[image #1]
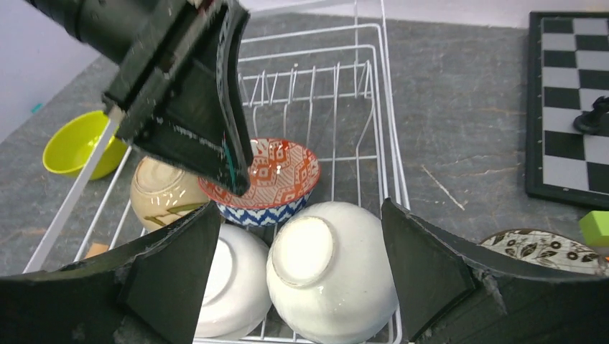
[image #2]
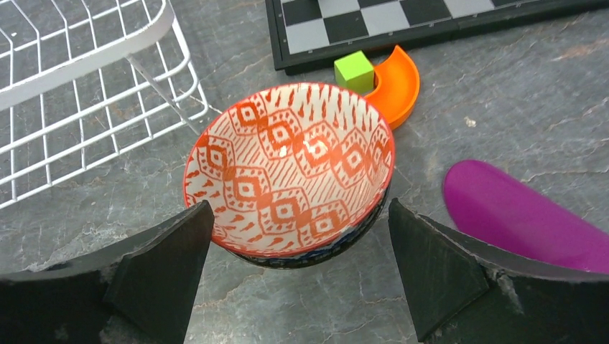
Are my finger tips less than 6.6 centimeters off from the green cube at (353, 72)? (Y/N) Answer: N.
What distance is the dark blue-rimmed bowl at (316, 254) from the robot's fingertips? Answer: 2.3 centimeters.
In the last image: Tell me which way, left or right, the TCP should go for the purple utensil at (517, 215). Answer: Right.
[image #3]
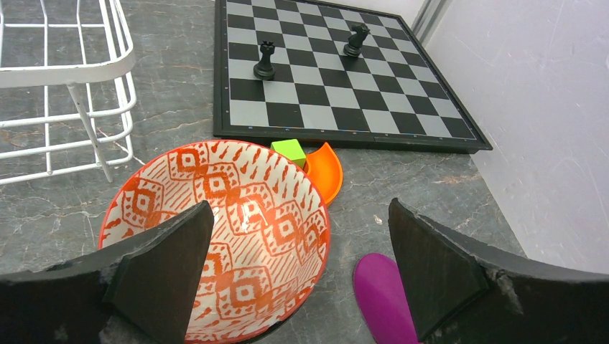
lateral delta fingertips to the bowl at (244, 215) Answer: 3.9 centimeters left.
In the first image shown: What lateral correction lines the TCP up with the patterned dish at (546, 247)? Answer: 19.9 centimeters right.
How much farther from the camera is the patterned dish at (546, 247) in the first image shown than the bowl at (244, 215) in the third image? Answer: 3.6 centimeters.
